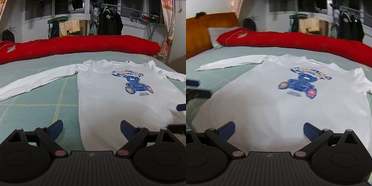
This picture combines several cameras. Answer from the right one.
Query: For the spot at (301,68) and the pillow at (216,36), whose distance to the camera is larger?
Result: The pillow at (216,36), by depth.
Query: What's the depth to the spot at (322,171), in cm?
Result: I'd say 3.9 cm.
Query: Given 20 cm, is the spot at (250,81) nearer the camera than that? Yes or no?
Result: no
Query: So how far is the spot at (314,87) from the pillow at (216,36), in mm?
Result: Approximately 1411 mm.
